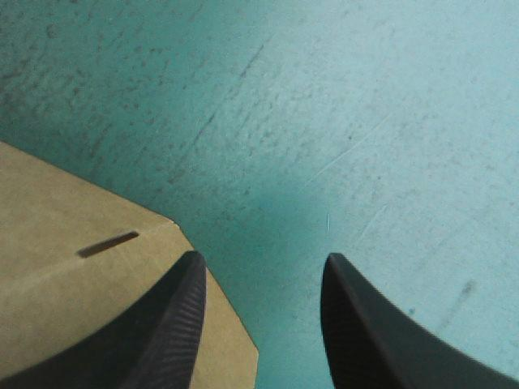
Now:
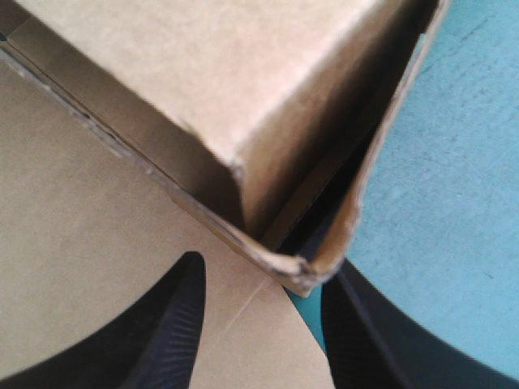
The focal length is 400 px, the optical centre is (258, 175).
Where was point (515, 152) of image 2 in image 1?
[304, 194]
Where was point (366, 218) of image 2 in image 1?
hidden
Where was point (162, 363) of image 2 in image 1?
on the gripper
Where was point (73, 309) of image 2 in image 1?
out of view
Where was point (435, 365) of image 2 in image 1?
on the gripper
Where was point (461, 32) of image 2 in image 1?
[238, 65]
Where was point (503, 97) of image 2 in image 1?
[288, 136]
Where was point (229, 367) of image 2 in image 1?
out of view
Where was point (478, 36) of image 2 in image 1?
[255, 67]
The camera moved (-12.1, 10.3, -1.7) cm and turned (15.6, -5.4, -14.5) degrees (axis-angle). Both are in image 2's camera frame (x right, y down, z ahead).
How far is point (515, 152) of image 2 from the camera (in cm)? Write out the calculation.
Match in image 1: (304, 194)
Lens distortion: small
Without the rotation = (304, 194) rotated by (-15.6, 5.4, 14.5) degrees = (325, 325)
Shift in x = 325 - 515 = -190 px
Pixels from centre = 325 - 258 = 67 px
Depth = (focal length * move right - pixels from centre * move ahead) / shift = (400 * (-12.1) - 67 * (-1.7)) / (-190) = (-4840 - (-113.9)) / (-190) = -4726.1 / (-190) = 24.9 cm
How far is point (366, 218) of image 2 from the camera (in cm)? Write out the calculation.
Match in image 1: hidden, so can't triangulate
Depth by eye ≈ 25.0 cm
